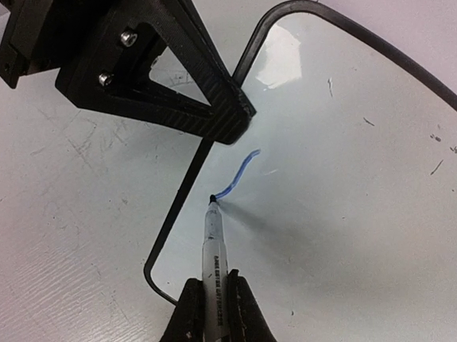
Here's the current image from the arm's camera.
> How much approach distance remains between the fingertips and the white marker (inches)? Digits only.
0.6
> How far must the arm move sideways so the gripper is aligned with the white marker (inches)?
left 0.1
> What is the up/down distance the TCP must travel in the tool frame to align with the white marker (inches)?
up 0.3
